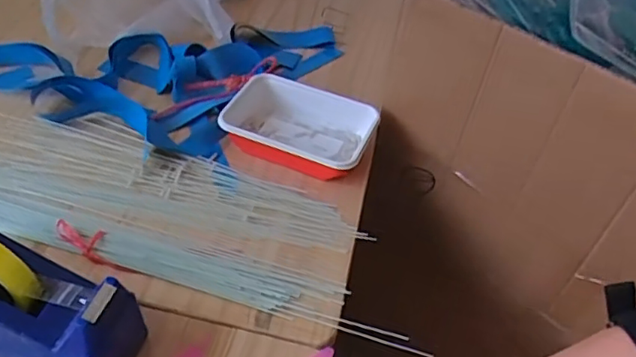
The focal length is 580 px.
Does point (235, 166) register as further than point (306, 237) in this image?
Yes

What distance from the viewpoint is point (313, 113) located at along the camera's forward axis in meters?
0.715

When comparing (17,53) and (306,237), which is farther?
(17,53)

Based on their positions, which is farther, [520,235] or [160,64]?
[160,64]

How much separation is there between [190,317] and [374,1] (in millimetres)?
746

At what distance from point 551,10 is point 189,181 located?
408 mm

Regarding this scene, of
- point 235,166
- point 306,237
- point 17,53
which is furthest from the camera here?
point 17,53

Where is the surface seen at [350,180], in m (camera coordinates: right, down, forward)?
(0.037, 0.002, 0.653)

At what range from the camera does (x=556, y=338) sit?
0.703 meters

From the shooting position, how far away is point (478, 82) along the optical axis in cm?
59.6

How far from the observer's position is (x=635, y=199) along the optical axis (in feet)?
1.837

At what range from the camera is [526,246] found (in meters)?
0.681

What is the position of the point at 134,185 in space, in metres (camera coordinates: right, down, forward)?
(-0.197, 0.008, 0.620)

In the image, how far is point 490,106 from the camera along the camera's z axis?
60.2 cm

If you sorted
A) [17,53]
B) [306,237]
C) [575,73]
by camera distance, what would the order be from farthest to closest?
[17,53], [306,237], [575,73]

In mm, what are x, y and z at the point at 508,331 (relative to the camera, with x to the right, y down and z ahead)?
(244, 196, 737)

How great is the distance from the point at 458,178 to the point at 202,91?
33.7 centimetres

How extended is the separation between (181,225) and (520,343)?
451 mm

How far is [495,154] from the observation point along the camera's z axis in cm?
63.7

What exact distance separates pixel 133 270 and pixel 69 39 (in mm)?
392

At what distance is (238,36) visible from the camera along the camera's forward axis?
0.850 metres

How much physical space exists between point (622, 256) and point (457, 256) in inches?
7.87

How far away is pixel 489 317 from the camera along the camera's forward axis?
750mm
